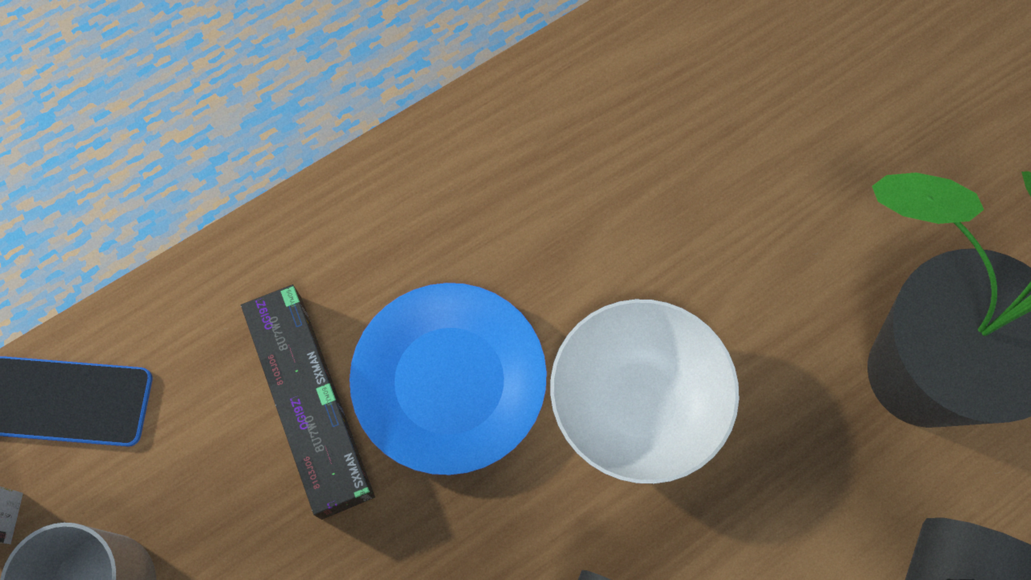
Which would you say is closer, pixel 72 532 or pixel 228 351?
pixel 72 532

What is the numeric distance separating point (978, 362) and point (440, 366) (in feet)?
1.481

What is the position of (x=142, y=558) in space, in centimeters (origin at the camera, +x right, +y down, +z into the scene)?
(-31.5, 22.7, 85.0)

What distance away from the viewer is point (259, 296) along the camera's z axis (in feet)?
3.113

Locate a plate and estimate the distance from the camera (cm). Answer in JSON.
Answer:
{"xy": [448, 379], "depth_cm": 91.8}

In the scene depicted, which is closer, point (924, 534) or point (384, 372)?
point (924, 534)

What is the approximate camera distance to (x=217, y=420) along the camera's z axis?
2.988ft

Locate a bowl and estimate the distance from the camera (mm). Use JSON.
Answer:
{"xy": [644, 391], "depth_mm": 913}

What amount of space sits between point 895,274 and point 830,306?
0.235ft

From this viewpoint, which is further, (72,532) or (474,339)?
(474,339)

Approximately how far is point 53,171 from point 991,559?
1.865m

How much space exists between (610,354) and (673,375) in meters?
0.061

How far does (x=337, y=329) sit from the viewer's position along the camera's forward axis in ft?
3.077

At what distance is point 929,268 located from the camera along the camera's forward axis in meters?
0.817

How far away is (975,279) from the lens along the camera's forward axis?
813mm

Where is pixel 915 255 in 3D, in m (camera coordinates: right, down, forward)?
(0.381, -0.033, 0.959)

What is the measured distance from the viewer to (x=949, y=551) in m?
0.521

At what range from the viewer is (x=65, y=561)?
0.868m

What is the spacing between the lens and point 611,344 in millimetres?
917
